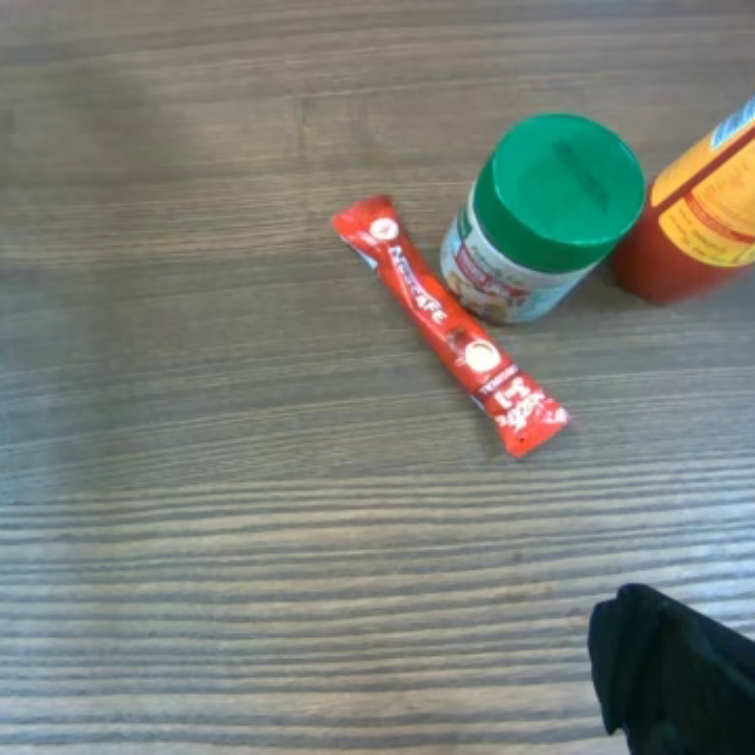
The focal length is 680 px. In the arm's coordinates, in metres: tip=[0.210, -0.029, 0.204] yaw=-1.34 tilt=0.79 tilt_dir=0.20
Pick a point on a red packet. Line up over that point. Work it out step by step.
Red packet: at (527, 416)
Where the gripper would land: (265, 616)
Gap right in the image: about 0.124 m
Gap up in the image: about 0.091 m
Image right, in the arm's axes = (cos(yaw), sin(yaw)) = (cos(-1.34), sin(-1.34)) = (0.229, -0.973)
Image up, in the arm's axes = (-sin(yaw), cos(yaw)) = (0.973, 0.229)
Move = gap right * image right + gap up * image up = 0.124 * (0.229, -0.973) + 0.091 * (0.973, 0.229) = (0.117, -0.100) m
Goal = tip + move = (0.210, -0.029) + (0.117, -0.100) = (0.327, -0.129) m
Distance to move = sqrt(0.117^2 + (-0.100)^2) = 0.154 m
Lined up before moving (within 0.02 m)? 0.154 >= 0.02, so no
